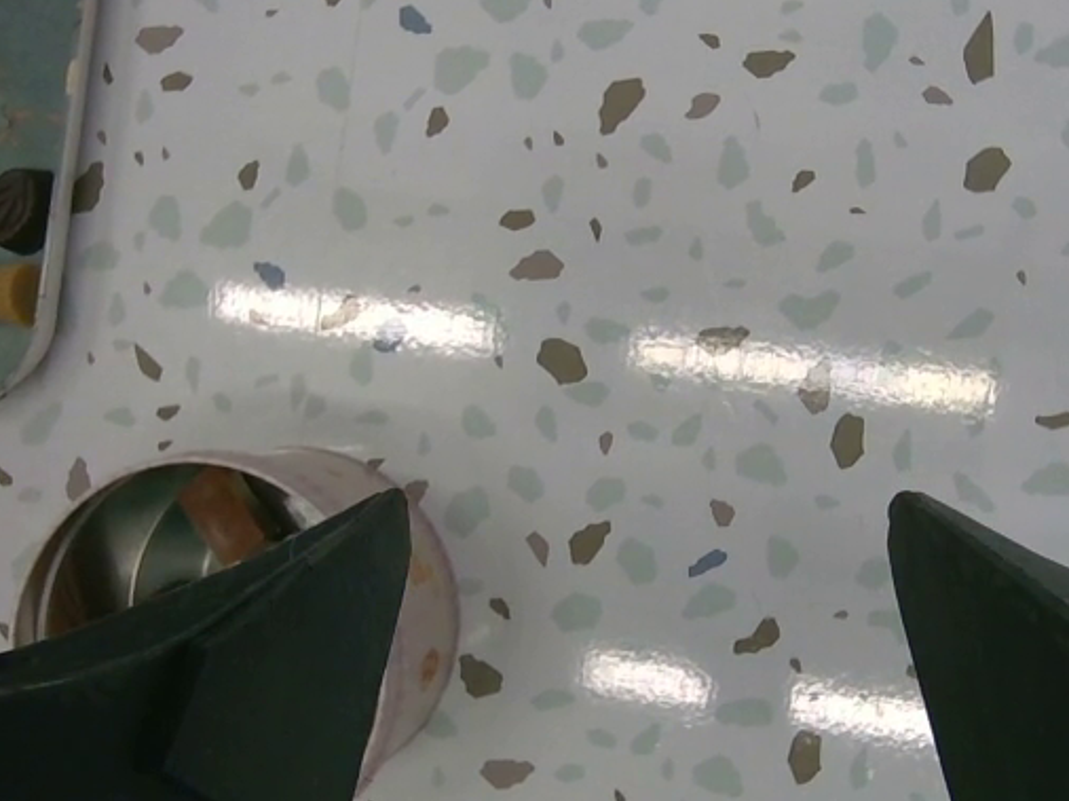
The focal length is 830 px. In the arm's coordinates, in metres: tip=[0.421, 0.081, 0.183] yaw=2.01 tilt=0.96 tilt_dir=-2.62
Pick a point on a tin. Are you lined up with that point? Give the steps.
Tin: at (89, 550)
Going straight down, the gripper lands at: (703, 492)
Error right in the picture ≈ -0.216 m
Error up in the picture ≈ -0.020 m
Picture right, in the arm's axes = (cos(yaw), sin(yaw)) = (cos(2.01), sin(2.01)) = (-0.425, 0.905)
Picture up, in the arm's axes = (-sin(yaw), cos(yaw)) = (-0.905, -0.425)
Move = error right * picture right + error up * picture up = -0.216 * (-0.425, 0.905) + (-0.020) * (-0.905, -0.425) = (0.110, -0.187) m
New position = tip + move = (0.421, 0.081) + (0.110, -0.187) = (0.531, -0.106) m
Distance to move = sqrt(0.110^2 + (-0.187)^2) = 0.217 m
Lined up (within 0.02 m)? 0.217 >= 0.02, so no
